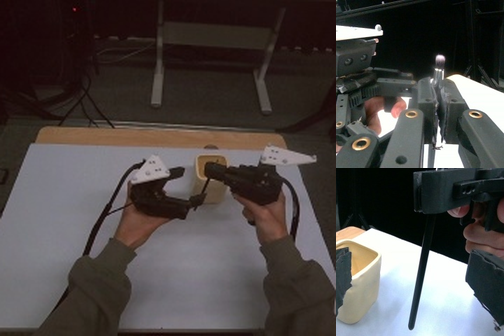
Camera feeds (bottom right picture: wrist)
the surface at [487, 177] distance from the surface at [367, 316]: 0.261 metres
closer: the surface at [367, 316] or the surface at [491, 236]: the surface at [491, 236]
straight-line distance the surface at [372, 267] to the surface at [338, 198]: 1.331 metres
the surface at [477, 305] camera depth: 0.345 metres
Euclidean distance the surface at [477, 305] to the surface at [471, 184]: 0.302 metres
